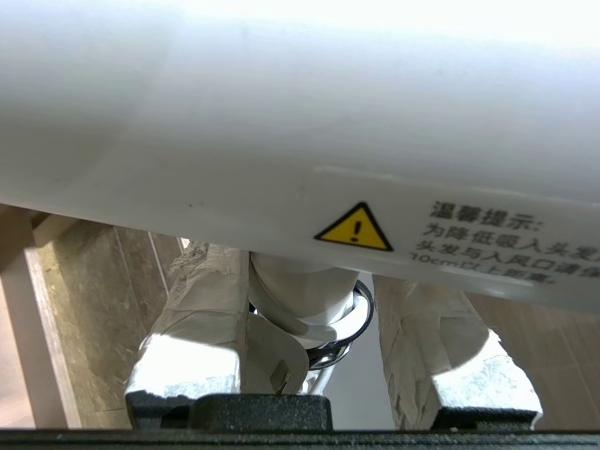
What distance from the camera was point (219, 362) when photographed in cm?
8.1

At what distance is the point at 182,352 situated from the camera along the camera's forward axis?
0.08 m

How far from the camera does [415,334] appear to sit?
0.303ft

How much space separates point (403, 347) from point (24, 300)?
0.67 metres

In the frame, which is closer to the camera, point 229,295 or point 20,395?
point 229,295

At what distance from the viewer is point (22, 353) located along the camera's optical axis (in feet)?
2.01

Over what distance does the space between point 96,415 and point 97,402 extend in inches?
1.05

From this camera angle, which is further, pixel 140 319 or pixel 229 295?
pixel 140 319

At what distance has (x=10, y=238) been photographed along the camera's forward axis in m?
0.59

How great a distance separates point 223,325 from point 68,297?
80.0cm

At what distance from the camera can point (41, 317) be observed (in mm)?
563

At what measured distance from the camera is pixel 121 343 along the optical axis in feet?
2.19

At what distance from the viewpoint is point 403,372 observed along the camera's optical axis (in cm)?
9.5

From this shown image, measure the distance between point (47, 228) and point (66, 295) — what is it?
0.548ft

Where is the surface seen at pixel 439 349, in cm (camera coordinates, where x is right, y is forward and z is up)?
(2.9, 8.8, -2.6)

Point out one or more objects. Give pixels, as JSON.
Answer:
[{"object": "white hair dryer", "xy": [247, 112]}]

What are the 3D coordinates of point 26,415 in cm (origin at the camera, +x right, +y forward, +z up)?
(-43.2, 60.4, -30.0)
